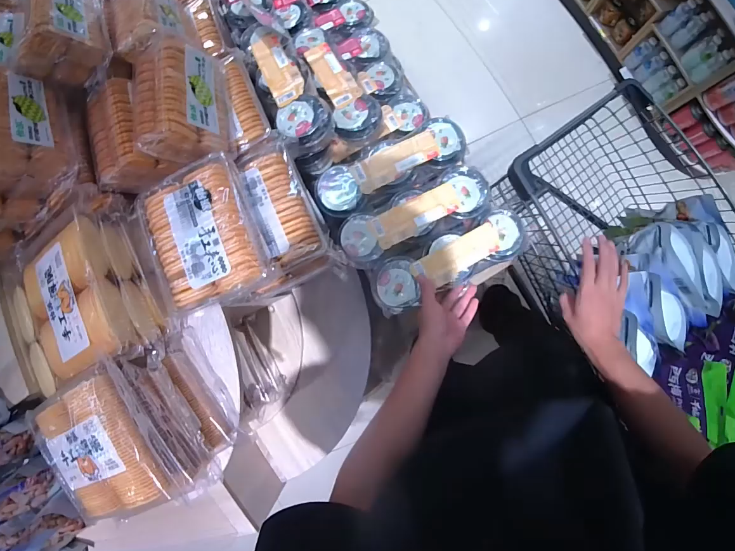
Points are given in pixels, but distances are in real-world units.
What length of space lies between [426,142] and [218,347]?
1.444 feet

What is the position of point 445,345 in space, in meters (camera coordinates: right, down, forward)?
(0.109, 0.099, 0.532)

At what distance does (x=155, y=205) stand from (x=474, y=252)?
46.8cm

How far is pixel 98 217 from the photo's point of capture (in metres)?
0.38

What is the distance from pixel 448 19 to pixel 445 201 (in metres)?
1.11

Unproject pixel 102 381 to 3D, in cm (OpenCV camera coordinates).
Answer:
(-24.1, 9.9, 28.6)

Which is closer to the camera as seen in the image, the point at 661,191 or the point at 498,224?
the point at 498,224

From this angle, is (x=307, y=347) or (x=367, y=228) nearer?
(x=367, y=228)

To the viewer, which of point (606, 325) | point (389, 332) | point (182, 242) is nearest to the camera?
point (182, 242)

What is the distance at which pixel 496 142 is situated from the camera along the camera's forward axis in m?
1.32

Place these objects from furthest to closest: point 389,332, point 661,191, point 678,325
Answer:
point 389,332
point 661,191
point 678,325

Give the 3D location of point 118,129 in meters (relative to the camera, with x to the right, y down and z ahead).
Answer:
(-0.294, -0.167, 0.366)

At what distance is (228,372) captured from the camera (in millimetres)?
465

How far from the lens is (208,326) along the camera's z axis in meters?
0.46

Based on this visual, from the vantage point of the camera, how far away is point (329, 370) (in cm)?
79.2

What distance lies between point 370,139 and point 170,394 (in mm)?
534

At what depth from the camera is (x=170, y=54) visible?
357 mm

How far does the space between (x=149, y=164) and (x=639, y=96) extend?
2.724ft

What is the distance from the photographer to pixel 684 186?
589 millimetres

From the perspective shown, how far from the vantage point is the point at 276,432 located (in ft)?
2.61

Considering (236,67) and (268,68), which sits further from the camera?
(268,68)

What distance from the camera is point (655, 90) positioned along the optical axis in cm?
104.3

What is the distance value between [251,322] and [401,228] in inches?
14.10
